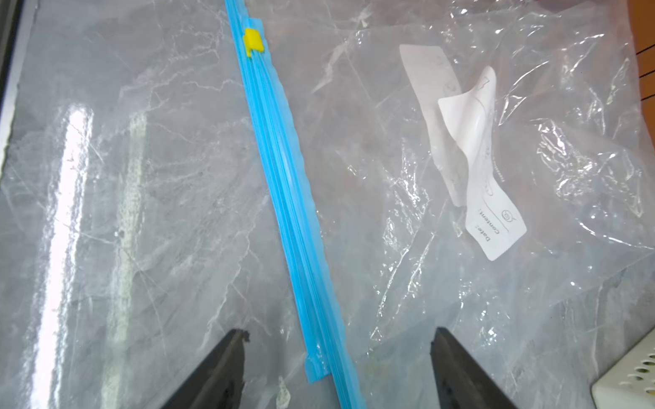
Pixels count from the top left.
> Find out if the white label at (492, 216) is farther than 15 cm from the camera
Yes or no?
yes
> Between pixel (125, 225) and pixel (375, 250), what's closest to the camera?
pixel (125, 225)
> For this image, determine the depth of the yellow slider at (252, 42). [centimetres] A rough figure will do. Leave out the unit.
17
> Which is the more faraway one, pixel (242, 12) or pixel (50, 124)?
pixel (242, 12)
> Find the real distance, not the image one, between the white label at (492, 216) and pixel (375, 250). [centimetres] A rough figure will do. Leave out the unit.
12
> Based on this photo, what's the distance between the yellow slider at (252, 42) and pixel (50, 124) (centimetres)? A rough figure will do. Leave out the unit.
11
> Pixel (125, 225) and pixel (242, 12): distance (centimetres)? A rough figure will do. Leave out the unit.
14
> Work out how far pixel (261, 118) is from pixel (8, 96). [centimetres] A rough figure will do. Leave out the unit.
11
